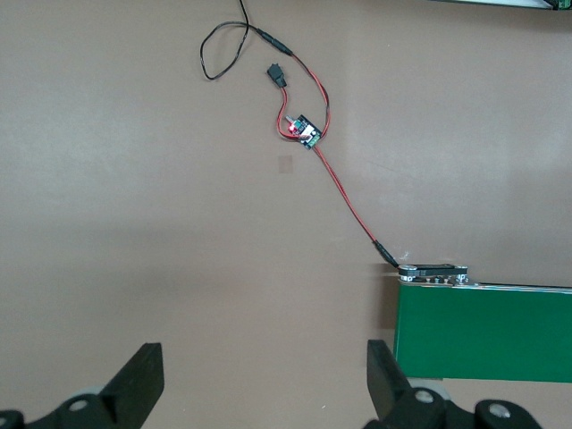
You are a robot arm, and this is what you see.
the little wired board at 306,131 depth value:
22 in
the little wired board at 306,131 distance from the spot at pixel 380,331:
15 in
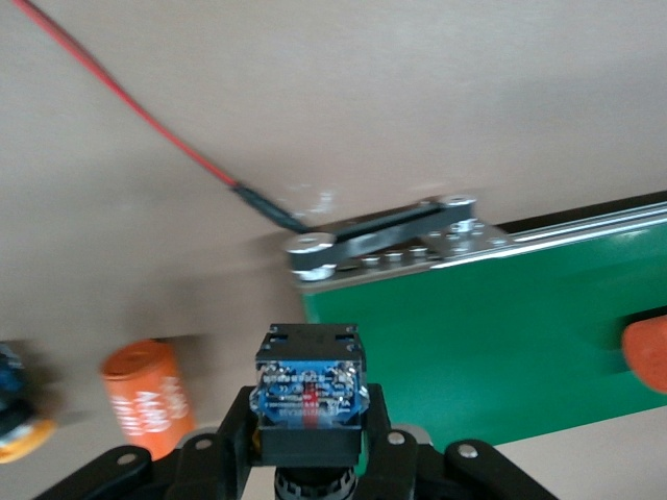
the spot at pixel 648,324 depth value:
10 in
the spot at pixel 148,483 distance from the green-capped button at 311,389:
2 in
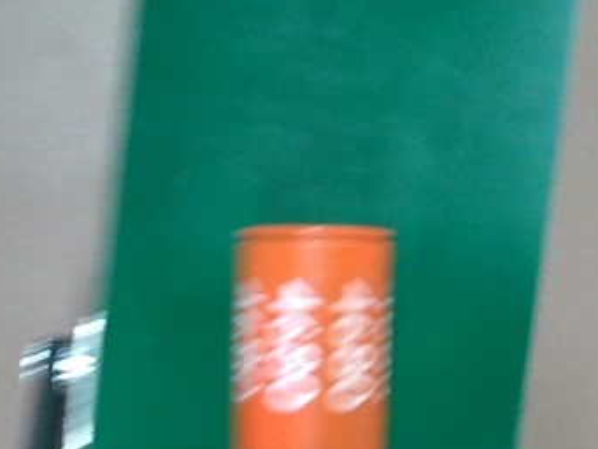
the spot at pixel 65,99 depth value:
12 in
the orange cylinder at 311,363 distance from the spot at pixel 302,146:
3 in
